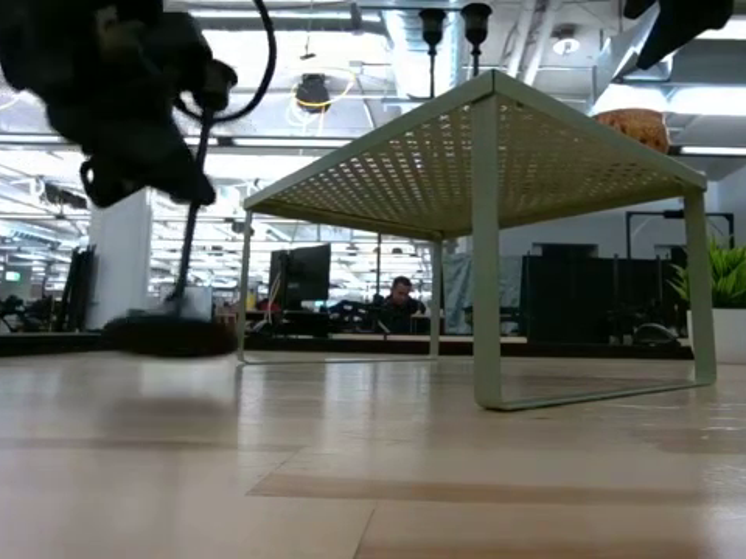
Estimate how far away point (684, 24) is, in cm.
44.1
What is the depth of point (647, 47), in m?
0.450
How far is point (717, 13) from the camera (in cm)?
43.5
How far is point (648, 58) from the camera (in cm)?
44.8
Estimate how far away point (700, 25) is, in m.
0.438
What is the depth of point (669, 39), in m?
0.444
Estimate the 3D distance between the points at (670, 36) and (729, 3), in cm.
5.7
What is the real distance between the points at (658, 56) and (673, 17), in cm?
3.8
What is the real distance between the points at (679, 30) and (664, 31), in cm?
1.2
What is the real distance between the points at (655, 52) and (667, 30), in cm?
2.2
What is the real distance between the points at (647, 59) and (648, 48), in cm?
1.0
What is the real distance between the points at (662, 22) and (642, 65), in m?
0.042
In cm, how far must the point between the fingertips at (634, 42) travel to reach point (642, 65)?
3.9
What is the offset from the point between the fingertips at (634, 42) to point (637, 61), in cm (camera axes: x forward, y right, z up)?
3.5, 1.6, 0.0
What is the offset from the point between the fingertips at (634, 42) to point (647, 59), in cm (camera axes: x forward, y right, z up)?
3.2, 2.3, 0.0
